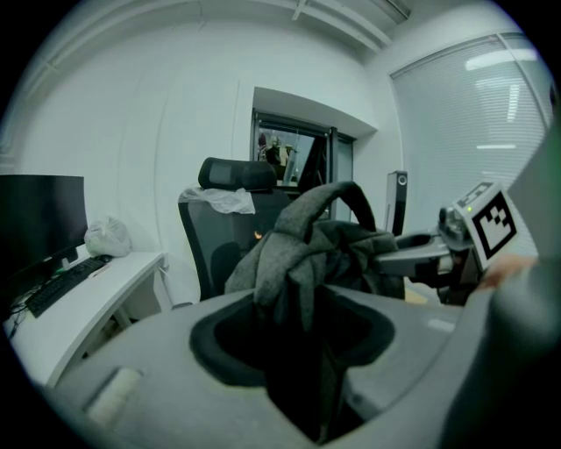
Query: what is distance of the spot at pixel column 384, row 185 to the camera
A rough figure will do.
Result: About 115 cm.
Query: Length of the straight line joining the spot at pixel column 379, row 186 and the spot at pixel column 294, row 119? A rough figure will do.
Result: About 111 cm.
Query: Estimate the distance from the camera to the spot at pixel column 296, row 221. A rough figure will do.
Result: About 11 cm.
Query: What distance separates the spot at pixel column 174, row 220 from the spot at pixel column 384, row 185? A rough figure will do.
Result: About 183 cm.
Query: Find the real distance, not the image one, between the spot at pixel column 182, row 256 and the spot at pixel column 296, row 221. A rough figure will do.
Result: About 100 cm.
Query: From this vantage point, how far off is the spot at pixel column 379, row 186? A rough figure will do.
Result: About 121 cm.
